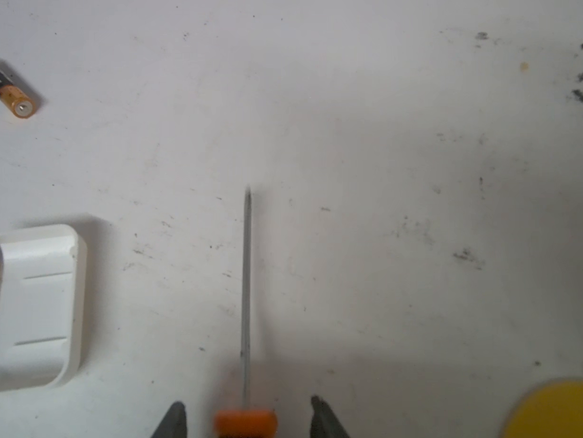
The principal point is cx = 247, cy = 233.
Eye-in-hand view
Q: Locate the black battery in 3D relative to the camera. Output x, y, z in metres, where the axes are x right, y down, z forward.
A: [-0.118, -0.067, 0.152]
